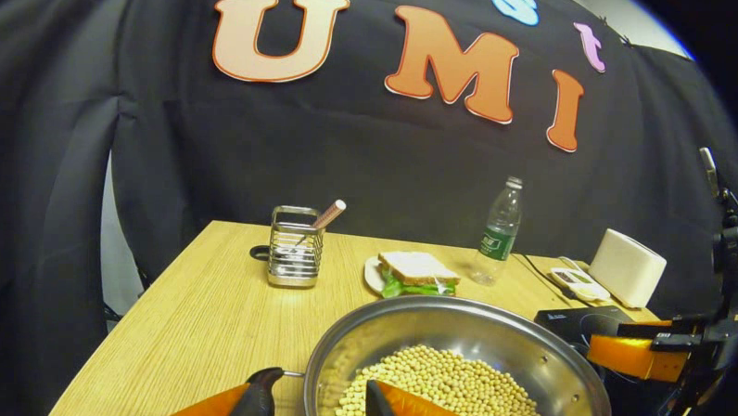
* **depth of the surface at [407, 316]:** 26 cm
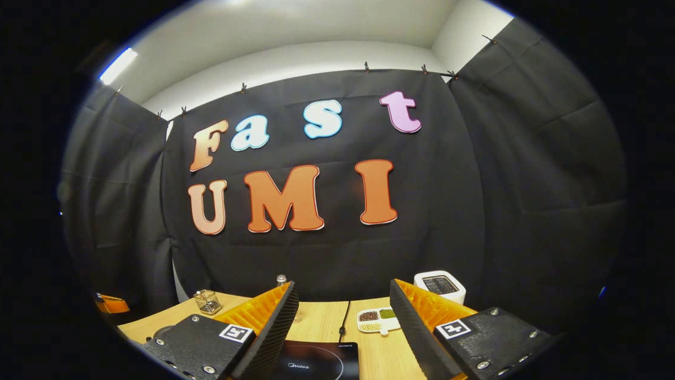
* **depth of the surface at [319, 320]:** 53 cm
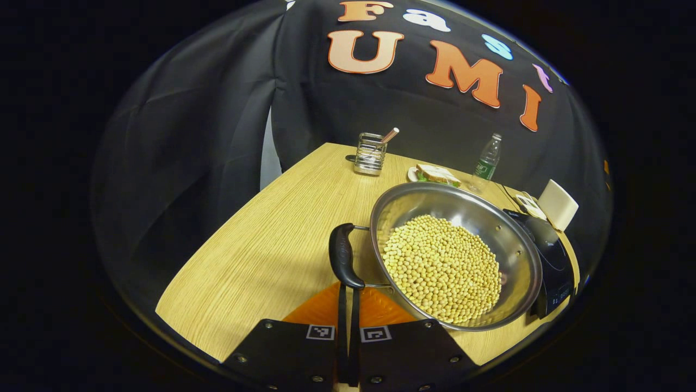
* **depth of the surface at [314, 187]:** 36 cm
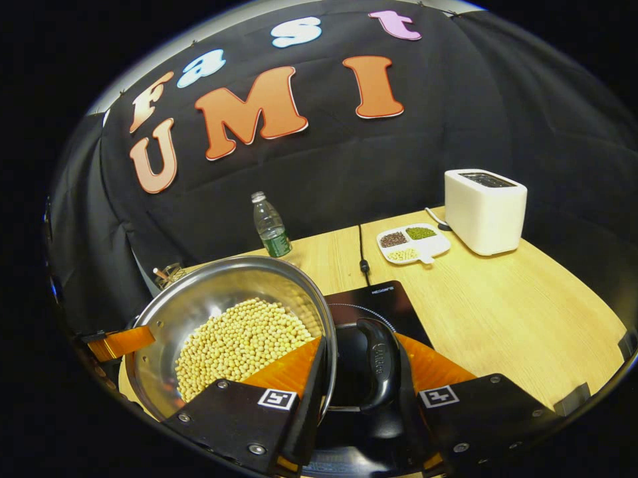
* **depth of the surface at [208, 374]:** 16 cm
